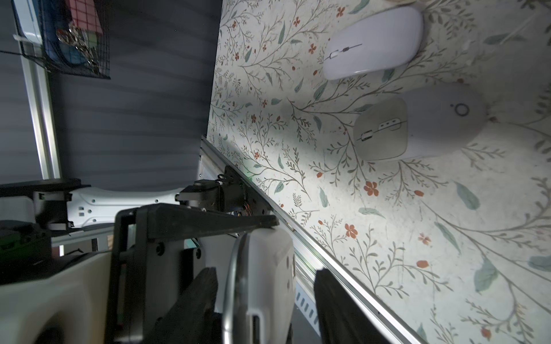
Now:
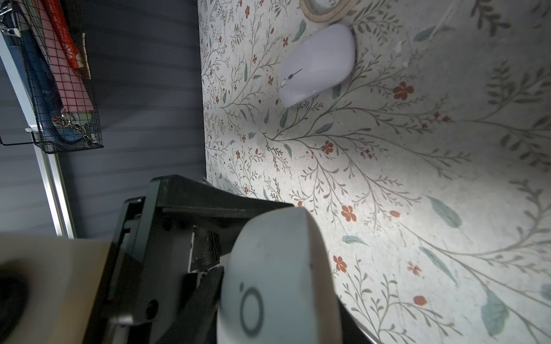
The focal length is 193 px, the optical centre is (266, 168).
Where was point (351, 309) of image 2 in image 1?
[353, 268]
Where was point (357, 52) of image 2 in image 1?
[423, 40]
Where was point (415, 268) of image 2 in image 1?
[425, 239]
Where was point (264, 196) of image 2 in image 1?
[278, 164]
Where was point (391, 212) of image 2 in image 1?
[415, 192]
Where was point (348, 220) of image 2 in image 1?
[369, 194]
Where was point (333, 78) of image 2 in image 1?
[389, 61]
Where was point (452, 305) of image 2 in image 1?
[451, 268]
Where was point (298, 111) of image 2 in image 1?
[339, 86]
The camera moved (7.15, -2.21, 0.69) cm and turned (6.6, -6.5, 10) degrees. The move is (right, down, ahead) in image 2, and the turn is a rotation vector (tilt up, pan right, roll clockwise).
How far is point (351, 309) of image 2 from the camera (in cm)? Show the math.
In image 1: (353, 268)
Lens distortion: small, but non-square pixels can throw off triangulation
Estimated depth ~ 22.9 cm
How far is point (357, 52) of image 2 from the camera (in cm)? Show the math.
In image 1: (423, 40)
Lens distortion: small, but non-square pixels can throw off triangulation
Estimated depth ~ 18.6 cm
